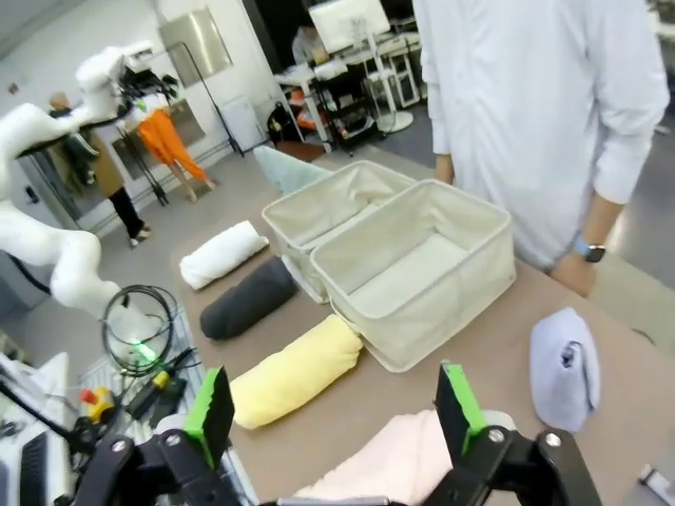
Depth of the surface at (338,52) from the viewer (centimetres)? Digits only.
294.1
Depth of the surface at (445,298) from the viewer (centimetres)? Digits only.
52.5
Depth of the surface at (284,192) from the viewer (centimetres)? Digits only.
99.6
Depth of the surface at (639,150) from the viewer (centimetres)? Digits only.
43.6
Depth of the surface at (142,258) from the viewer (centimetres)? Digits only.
303.3
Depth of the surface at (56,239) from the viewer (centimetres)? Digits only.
75.3
